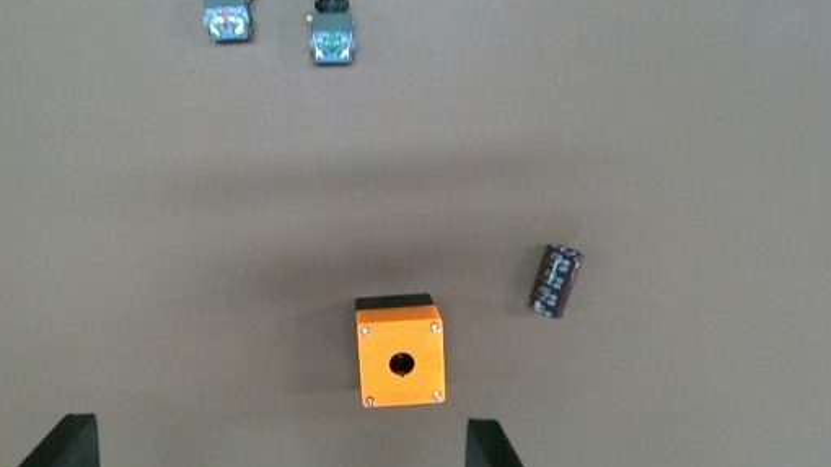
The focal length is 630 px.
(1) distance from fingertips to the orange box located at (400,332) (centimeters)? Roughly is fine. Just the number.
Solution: 38
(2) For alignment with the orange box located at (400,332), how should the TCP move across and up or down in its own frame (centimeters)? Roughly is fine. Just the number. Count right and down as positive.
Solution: [7, 9]
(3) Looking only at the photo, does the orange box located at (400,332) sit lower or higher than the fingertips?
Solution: higher
